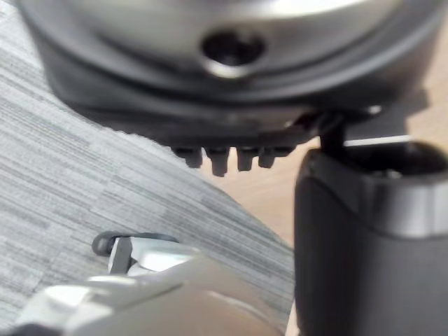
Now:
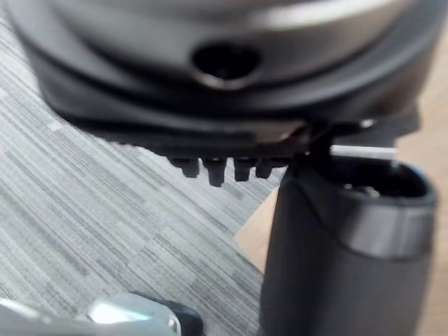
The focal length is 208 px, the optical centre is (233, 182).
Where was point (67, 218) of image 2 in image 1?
[1, 175]
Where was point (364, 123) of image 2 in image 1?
moved
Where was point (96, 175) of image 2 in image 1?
[18, 120]
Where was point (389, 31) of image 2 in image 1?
moved
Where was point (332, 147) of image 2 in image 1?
moved
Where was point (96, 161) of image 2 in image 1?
[12, 102]
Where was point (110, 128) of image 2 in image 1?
on the gripper
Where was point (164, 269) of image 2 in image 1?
[131, 207]
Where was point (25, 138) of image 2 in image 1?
out of view
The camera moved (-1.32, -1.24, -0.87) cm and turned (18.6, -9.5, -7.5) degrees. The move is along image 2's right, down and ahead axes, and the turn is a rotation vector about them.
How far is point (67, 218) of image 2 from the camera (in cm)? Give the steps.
Match in image 1: (1, 175)
Lens distortion: small
Corrected for the turn = (1, 175) rotated by (-18.6, 9.5, 7.5) degrees = (62, 215)
Disparity in x = 62 − 67 = -5 px, too small to triangulate
Depth ≈ 52.9 cm
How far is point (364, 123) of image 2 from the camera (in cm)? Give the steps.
Match in image 1: it moved, so can't triangulate
Depth ≈ 5.1 cm
